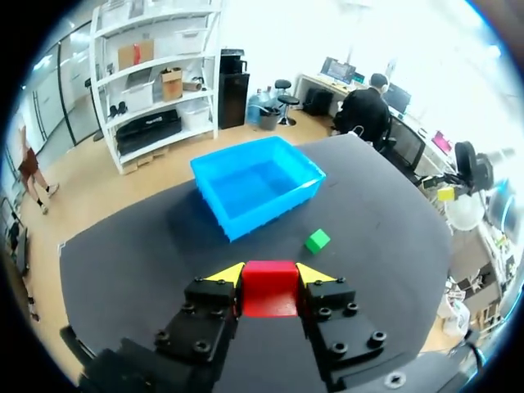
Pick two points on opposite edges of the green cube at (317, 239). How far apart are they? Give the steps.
Actual span ≈ 4.5 cm
Endpoints: (308, 250), (325, 232)
Span in the image = √((325 - 308)² + (250 - 232)²) = 25 px
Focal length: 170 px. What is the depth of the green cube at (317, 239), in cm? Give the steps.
Distance = focal length × actual span / span in the image = 170 × 4.5 / 25 = 30.6 cm
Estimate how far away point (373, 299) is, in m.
0.248
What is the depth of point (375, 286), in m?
0.265
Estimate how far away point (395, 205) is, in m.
0.435
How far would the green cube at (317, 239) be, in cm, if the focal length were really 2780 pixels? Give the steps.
Distance = focal length × actual span / span in the image = 2780 × 4.5 / 25 = 500.4 cm
